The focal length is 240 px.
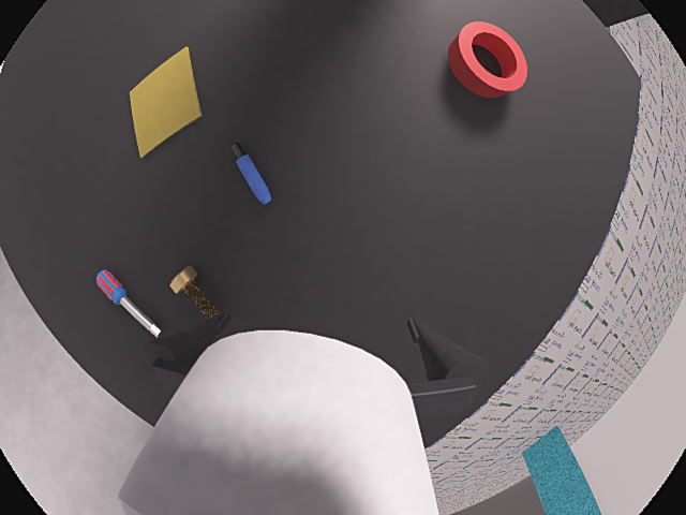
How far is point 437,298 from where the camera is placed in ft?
0.525

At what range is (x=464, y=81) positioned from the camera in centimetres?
10.6

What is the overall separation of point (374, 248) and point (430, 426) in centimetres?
22.3

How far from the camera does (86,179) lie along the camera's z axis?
13.6cm

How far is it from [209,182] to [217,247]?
4.5cm

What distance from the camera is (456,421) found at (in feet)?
0.706

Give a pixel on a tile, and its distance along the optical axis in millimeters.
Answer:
(164,102), 116 millimeters

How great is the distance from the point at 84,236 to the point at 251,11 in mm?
270

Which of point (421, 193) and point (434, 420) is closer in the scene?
point (421, 193)

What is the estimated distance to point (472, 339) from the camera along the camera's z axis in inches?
6.78

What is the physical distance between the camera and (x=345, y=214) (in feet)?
0.470

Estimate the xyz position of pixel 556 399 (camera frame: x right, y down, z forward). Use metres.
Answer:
(1.627, 1.080, 1.115)

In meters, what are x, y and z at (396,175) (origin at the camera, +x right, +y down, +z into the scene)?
(0.031, -0.048, 0.134)

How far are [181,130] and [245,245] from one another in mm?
95

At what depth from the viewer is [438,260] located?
0.150 m

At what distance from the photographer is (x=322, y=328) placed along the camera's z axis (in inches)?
6.78

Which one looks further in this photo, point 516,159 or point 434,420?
point 434,420

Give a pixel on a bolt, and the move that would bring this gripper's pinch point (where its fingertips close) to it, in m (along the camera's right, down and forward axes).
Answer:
(191, 289), offset (-0.095, -0.010, 0.028)

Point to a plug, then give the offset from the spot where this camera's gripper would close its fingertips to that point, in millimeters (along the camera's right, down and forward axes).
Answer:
(251,174), offset (-39, -81, 6)

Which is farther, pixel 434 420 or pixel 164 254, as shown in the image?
pixel 434 420

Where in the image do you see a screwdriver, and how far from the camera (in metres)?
(121, 298), 0.163 metres
